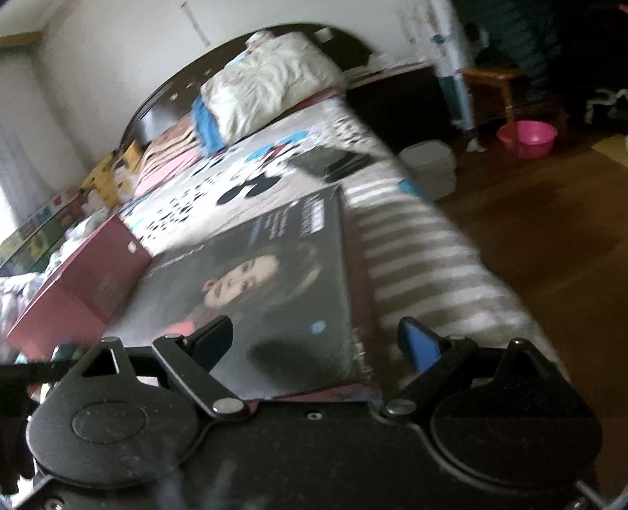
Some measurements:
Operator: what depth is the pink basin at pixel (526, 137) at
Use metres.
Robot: Around 1.008 m.
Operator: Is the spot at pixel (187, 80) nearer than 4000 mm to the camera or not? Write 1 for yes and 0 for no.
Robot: 1
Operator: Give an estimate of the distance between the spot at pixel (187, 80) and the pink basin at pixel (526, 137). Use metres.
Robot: Close to 1.916 m.
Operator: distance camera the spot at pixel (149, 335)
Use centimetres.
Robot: It's roughly 20.6 cm from the lens.
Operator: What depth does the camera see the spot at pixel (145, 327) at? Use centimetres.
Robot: I'd estimate 22.0 cm.
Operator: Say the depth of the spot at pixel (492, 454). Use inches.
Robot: It's roughly 1.4 in from the lens.
